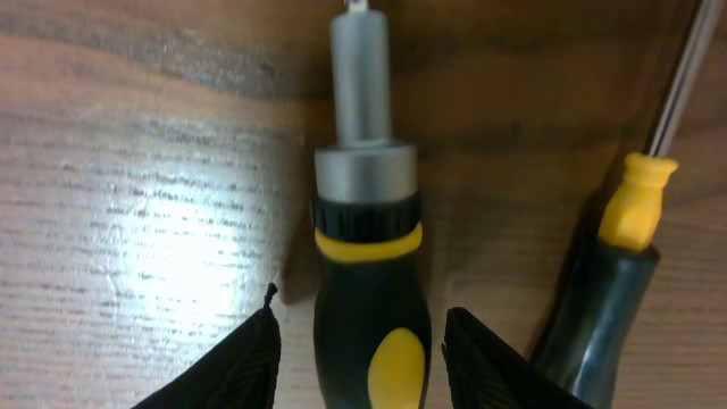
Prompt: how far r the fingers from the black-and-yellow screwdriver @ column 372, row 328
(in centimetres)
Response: About 1.8 cm.

